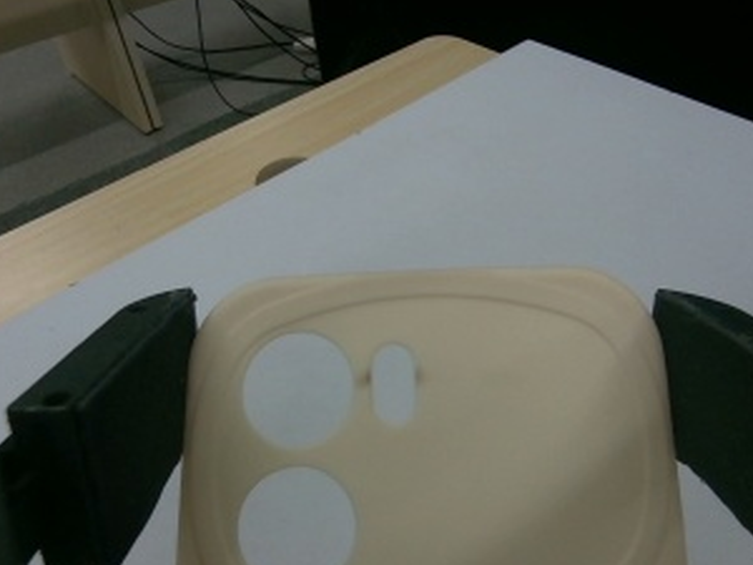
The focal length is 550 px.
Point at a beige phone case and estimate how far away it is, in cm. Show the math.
Location: (470, 460)
Opposite edges: (186, 424), (668, 424)
Size in the image = 668 - 186 = 482 px
Actual size ≈ 7.6 cm
Distance = focal length × actual size / size in the image = 550 × 7.6 / 482 = 8.7 cm
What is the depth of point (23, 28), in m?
1.247
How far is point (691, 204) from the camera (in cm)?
31.0
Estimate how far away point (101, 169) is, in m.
1.453
